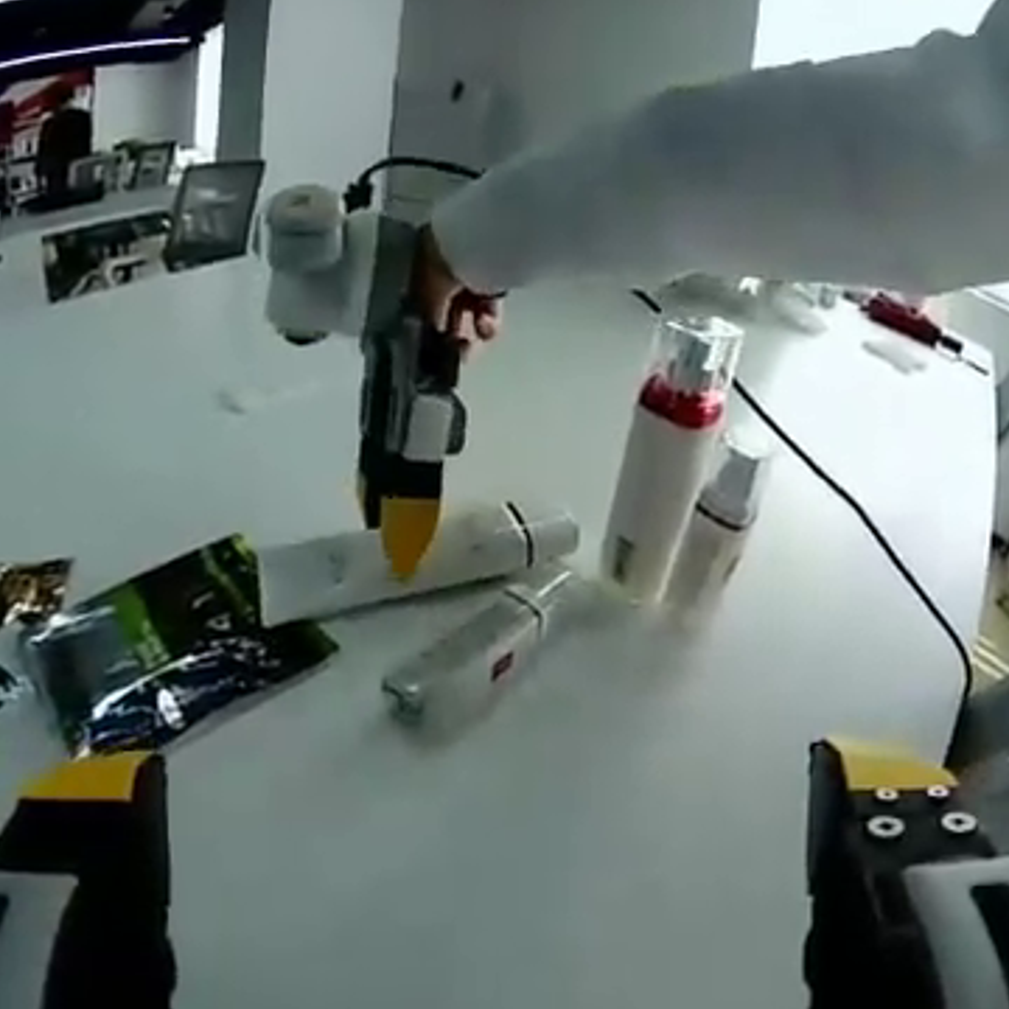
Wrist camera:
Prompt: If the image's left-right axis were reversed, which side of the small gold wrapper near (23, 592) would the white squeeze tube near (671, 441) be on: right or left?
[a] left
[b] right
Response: [a]

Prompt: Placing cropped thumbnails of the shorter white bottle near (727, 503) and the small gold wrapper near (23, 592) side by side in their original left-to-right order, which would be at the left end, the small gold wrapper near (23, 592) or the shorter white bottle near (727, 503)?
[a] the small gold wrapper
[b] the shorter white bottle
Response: [a]

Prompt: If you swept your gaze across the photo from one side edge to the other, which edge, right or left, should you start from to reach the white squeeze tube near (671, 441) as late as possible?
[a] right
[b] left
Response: [b]

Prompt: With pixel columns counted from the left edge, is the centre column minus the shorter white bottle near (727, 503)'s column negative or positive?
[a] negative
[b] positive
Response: [a]

